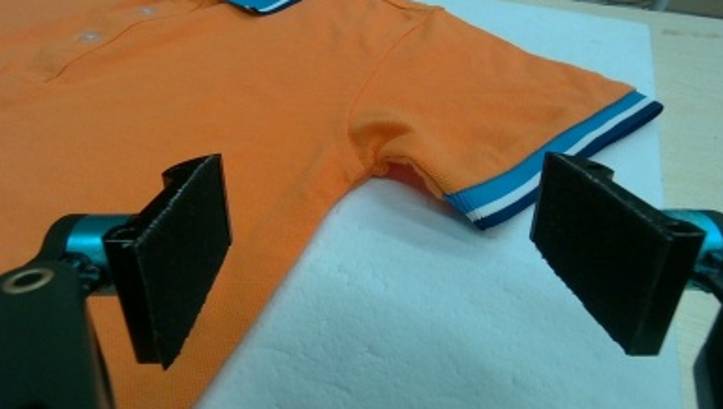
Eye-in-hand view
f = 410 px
**Question:** Judging from the image, how far is the surface at (485, 49) from the striped cuff @ (517, 186)?
**Answer:** Approx. 0.126 meters

**Question:** Which of these two is further from the camera: the surface at (485, 49), the striped cuff @ (517, 186)?
**Answer:** The surface at (485, 49)

**Question:** Could you estimate how far the surface at (635, 175) is from the camera?
**Answer:** Approx. 0.184 meters

**Question:** Which is nearer to the camera, would you say: the surface at (566, 408) or the surface at (447, 10)?
**Answer:** The surface at (566, 408)

